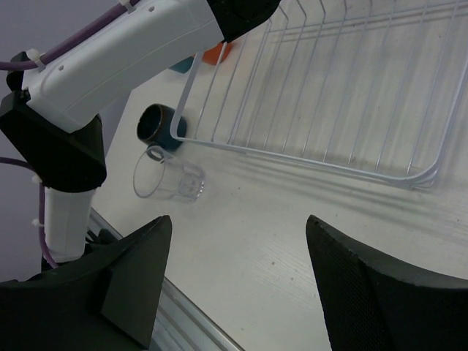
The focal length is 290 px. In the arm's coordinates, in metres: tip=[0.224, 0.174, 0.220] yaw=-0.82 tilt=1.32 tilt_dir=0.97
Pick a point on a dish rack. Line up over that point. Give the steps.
Dish rack: at (346, 87)
Spot straight below the gripper: (365, 251)
Error right in the image ≈ 0.009 m (measured in the arm's xy plane; from this camera angle, the point appears left of the landing spot)
Error up in the image ≈ 0.198 m
Image right, in the arm's axes = (cos(yaw), sin(yaw)) = (cos(-0.82), sin(-0.82)) = (0.682, -0.731)
Image up, in the arm's axes = (-sin(yaw), cos(yaw)) = (0.731, 0.682)
Move = error right * image right + error up * image up = 0.009 * (0.682, -0.731) + 0.198 * (0.731, 0.682) = (0.151, 0.128) m
Goal = tip + move = (0.224, 0.174) + (0.151, 0.128) = (0.375, 0.302) m
Distance to move = sqrt(0.151^2 + 0.128^2) = 0.198 m
Already lined up (within 0.02 m)? 0.198 >= 0.02, so no
